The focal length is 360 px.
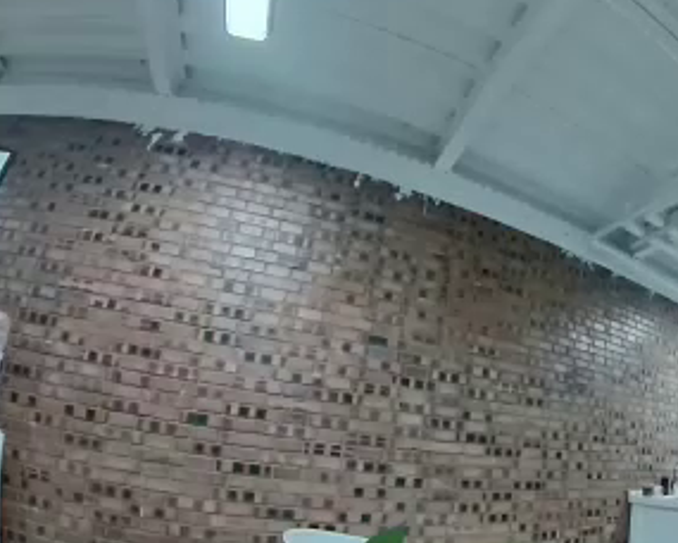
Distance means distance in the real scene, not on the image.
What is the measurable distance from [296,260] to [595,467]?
2282mm

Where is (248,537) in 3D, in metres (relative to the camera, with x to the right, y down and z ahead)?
(-0.492, 1.136, 1.403)

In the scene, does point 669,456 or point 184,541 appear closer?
point 184,541

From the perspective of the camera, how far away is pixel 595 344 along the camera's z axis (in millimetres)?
2099

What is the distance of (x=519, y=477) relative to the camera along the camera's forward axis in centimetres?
162.6

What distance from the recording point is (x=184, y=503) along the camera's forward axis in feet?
4.74

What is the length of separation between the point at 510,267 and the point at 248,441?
72.64 inches

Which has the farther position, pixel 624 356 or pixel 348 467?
pixel 624 356

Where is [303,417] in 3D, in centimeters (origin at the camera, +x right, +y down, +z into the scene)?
(-19.4, 67.0, 165.8)

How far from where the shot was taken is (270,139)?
2306mm

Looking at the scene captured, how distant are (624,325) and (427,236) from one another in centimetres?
175.7

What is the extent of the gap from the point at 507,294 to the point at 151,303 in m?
1.98

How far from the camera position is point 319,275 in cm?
198.1

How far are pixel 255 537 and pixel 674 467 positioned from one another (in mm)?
3144

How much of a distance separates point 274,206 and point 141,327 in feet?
2.97

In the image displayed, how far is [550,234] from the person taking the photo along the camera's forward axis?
2401 mm

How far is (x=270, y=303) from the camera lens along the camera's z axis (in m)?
1.88

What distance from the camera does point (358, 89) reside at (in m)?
2.33

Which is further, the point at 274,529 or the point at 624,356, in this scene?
the point at 624,356

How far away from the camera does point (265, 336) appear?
180.4 centimetres

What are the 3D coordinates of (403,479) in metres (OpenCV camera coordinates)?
(0.268, 1.014, 1.570)
